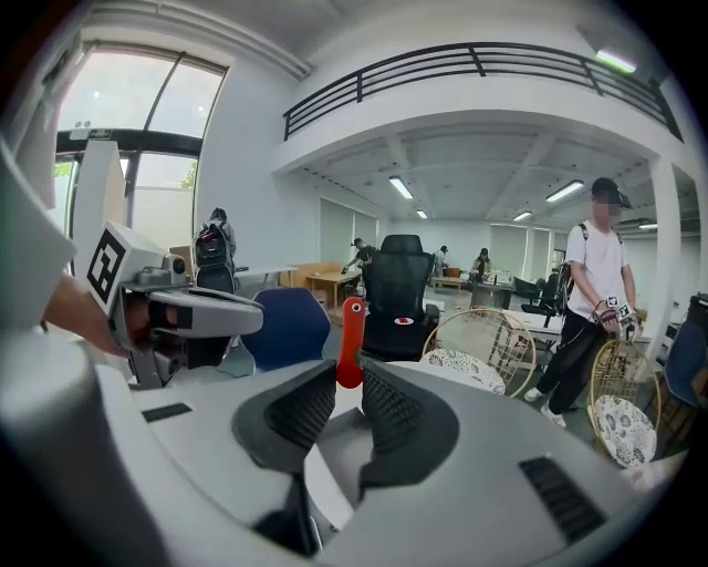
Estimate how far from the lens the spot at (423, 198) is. 407 cm
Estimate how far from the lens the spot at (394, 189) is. 389 cm
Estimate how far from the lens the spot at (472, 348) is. 201 cm
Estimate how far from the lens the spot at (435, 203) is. 443 cm
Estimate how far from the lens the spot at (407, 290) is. 132 cm
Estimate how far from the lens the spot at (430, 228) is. 556 cm
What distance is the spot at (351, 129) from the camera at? 152 cm
